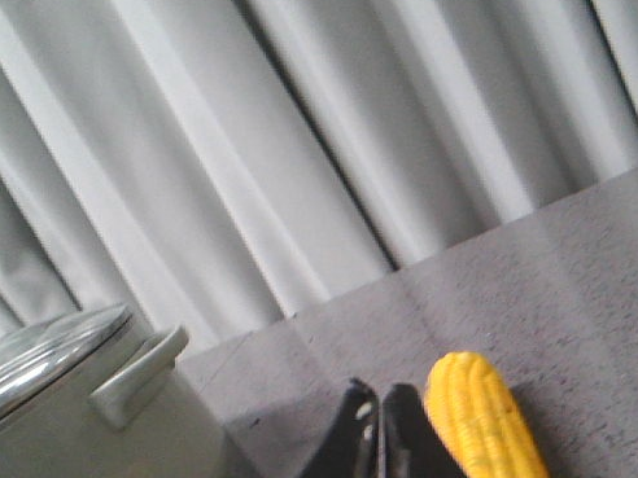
jaws-to-pot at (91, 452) translation - Left by 14cm, down by 13cm, forward by 17cm
the corn left-right offset relative to the gripper - Right by 4cm
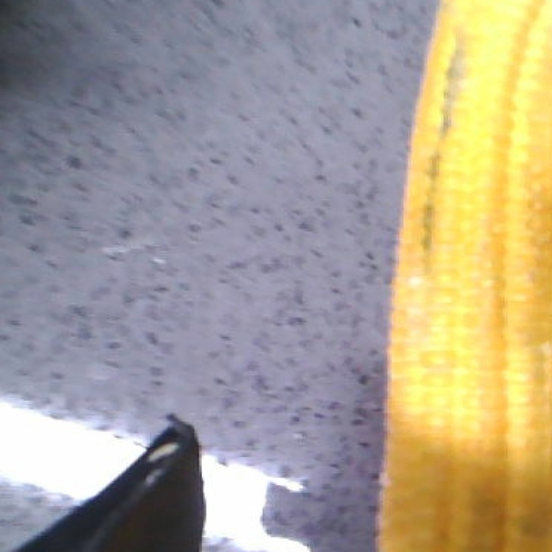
jaws-to-corn translation - Right by 2cm, up by 1cm, forward by 3cm
